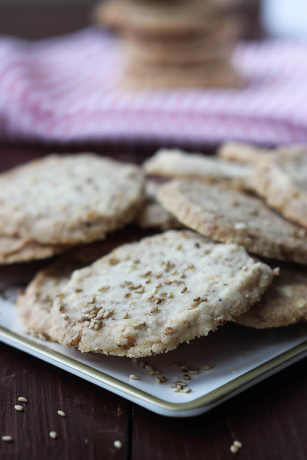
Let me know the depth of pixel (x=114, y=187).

322 millimeters.

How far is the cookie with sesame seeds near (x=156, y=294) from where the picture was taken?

258 millimeters.

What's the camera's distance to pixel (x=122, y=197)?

313 millimeters.

